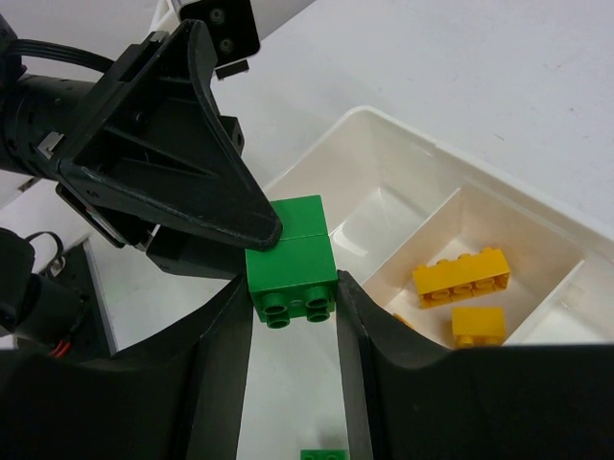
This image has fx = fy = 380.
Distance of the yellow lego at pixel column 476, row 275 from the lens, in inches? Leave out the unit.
10.2
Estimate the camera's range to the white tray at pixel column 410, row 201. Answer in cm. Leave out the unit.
34.5
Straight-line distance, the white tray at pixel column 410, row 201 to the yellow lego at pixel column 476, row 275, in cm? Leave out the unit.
10.5
